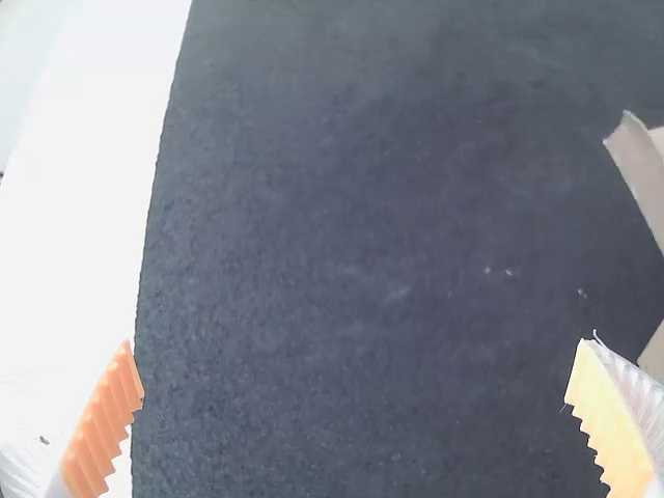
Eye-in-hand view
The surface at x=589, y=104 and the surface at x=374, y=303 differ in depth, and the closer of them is the surface at x=374, y=303.
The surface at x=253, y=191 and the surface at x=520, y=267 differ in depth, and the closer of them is the surface at x=520, y=267.
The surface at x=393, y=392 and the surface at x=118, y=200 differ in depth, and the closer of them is the surface at x=393, y=392.
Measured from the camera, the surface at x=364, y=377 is 40cm away.
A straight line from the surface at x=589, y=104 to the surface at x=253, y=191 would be 34cm long.
